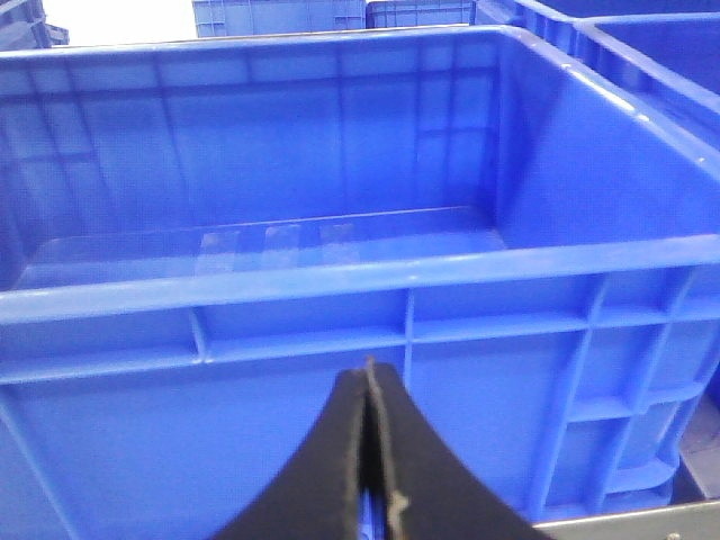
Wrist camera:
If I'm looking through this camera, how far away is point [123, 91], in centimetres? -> That's 43.0 cm.
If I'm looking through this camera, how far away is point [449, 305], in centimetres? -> That's 18.4 cm.
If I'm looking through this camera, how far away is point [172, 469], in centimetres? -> That's 22.1 cm.
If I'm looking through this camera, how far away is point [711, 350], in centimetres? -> That's 21.8 cm.
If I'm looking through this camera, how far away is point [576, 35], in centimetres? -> That's 43.9 cm.
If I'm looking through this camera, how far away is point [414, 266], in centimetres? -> That's 17.6 cm.
